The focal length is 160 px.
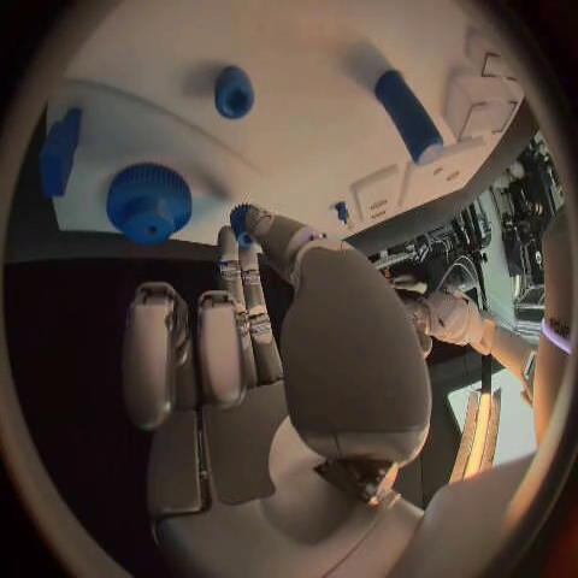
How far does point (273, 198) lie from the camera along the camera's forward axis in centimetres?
14.0

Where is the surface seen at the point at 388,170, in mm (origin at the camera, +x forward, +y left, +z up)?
(125, -102, 94)

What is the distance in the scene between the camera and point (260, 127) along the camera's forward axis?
0.066 metres

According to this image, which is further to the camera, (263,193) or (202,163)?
(263,193)

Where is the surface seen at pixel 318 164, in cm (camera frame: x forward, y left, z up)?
(10.7, -2.5, 7.5)

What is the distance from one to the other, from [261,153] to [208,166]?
3.5 cm

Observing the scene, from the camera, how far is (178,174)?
3.16 inches

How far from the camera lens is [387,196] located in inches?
6.69

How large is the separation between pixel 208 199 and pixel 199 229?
42 mm

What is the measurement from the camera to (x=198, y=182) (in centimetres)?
9.4

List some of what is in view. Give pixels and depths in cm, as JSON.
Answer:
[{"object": "blue knurled knob", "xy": [148, 202], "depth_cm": 7.0}]

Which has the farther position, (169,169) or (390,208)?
(390,208)

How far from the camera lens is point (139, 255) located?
152 mm

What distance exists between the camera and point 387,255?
4.613 ft

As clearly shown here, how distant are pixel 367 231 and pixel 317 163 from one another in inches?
9.84

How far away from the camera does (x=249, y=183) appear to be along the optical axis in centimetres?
11.4

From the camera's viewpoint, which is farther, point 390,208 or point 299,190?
point 390,208

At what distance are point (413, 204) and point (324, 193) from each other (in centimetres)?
19.3
